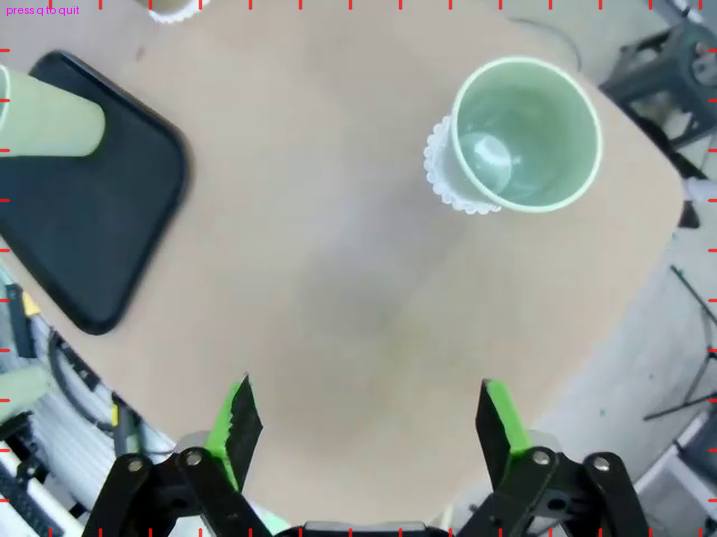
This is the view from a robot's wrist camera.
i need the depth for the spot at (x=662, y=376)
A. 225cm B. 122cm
B. 122cm
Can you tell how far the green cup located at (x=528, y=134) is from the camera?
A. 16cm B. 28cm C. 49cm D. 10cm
B. 28cm
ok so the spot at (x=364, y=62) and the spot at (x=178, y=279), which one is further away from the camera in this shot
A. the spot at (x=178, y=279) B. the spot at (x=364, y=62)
A. the spot at (x=178, y=279)
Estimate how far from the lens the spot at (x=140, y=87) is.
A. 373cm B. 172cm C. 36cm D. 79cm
C. 36cm
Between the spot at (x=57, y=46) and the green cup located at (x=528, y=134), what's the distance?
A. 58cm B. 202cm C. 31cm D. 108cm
A. 58cm
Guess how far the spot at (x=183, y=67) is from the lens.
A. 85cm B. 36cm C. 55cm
B. 36cm
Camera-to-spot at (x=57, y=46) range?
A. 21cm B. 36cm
B. 36cm
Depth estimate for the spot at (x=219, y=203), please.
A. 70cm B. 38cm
B. 38cm
